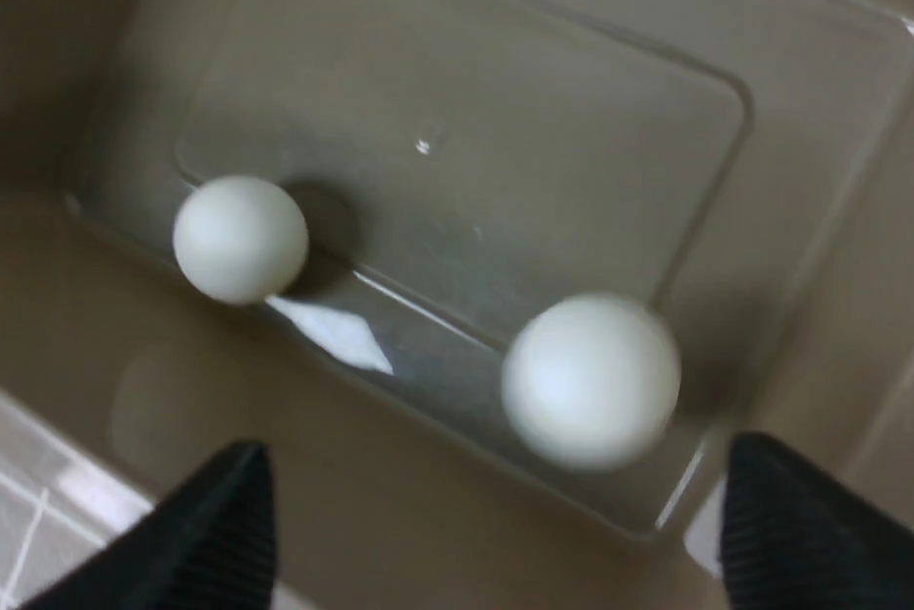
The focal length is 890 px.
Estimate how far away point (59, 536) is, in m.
0.330
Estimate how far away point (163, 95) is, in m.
0.315
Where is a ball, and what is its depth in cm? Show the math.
Location: (238, 238)
Opposite edges: (173, 240), (307, 240)
Size in the image = 307 − 173 = 134 px
Real size ≈ 3.9 cm
Distance from the camera = focal length × real size ÷ size in the image = 890 × 3.9 ÷ 134 = 25.9 cm
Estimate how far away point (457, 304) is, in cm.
27.5
